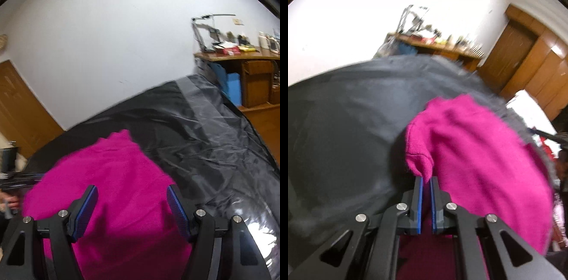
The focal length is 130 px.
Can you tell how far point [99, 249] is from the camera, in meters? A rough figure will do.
0.10 m
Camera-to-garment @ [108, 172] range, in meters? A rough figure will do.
0.19 m
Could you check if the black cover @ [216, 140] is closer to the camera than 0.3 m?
yes
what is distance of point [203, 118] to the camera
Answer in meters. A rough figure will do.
0.24 m
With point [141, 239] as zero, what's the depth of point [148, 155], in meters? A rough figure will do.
0.12 m
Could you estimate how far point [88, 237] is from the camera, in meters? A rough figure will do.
0.11 m
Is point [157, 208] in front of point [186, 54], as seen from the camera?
yes
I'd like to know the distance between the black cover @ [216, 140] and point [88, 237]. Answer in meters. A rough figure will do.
0.23 m
